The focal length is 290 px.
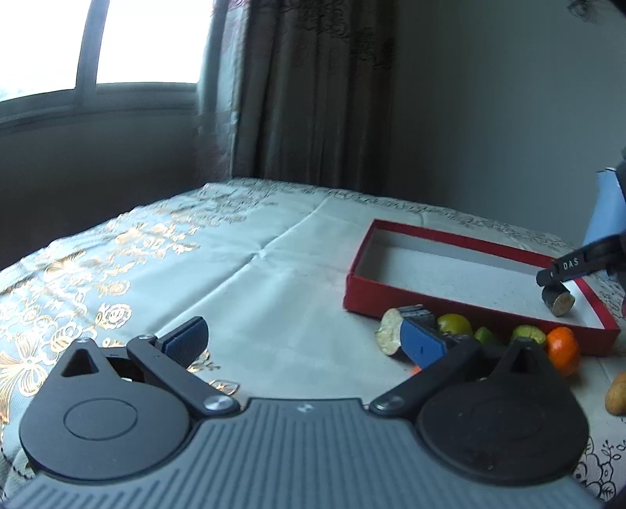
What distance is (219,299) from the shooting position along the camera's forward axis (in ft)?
0.813

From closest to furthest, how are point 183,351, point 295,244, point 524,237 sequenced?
1. point 183,351
2. point 295,244
3. point 524,237

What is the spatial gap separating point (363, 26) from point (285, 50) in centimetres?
58.8

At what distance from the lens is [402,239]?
38.9 centimetres

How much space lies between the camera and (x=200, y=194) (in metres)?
0.587

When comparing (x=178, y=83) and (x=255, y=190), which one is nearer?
(x=255, y=190)

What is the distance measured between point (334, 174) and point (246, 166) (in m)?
0.387

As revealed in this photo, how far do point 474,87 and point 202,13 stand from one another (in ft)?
3.649

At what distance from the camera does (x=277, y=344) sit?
0.664 ft

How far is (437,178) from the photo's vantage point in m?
1.200

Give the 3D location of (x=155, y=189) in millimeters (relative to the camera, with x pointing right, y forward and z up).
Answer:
(-459, 804, 181)

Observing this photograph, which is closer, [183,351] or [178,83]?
[183,351]

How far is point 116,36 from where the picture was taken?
0.554 meters

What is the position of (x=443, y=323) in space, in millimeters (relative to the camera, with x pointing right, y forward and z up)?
(104, 196, -57)

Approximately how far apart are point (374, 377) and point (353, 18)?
4.489ft

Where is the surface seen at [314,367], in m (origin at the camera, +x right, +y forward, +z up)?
(0.007, 0.184, -0.080)

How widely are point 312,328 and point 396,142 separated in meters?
1.288

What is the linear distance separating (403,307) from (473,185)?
45.35 inches

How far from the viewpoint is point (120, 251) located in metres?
0.308

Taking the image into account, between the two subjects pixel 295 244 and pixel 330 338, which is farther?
pixel 295 244

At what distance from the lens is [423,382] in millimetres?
68

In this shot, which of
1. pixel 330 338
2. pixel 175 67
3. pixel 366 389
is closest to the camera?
pixel 366 389

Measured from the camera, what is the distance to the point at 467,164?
1090 mm
